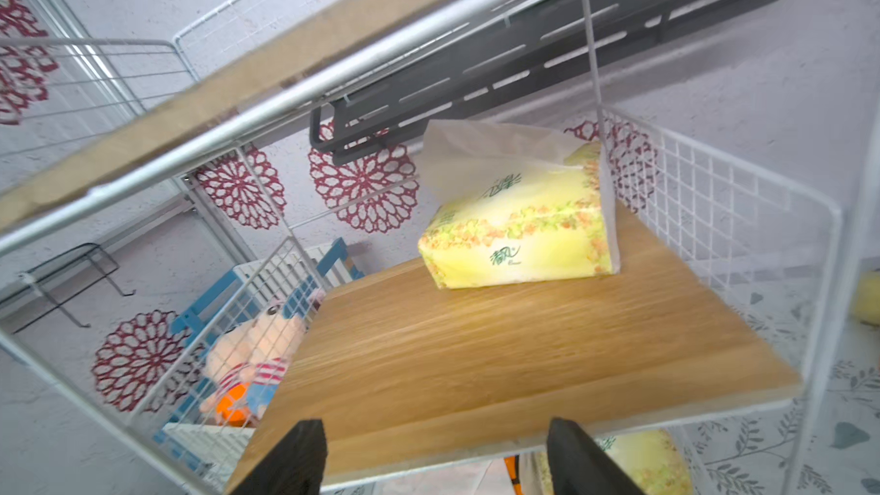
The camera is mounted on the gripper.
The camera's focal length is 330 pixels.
**Before grasping, in my camera's picture, do I need to go up or down to point straight at the pale yellow-orange tissue box near <525, 230>? Answer in a sentence.**
It's up.

**How far forward along the tool axis does the pale yellow-orange tissue box near <525, 230> sit relative to the gripper's fingertips in mm? Tell me briefly.**
Approximately 123 mm.

**My fingers vs the pale yellow-orange tissue box near <525, 230>: how far apart, left to right in mm? Tell me briefly.**
53 mm to the right or so.

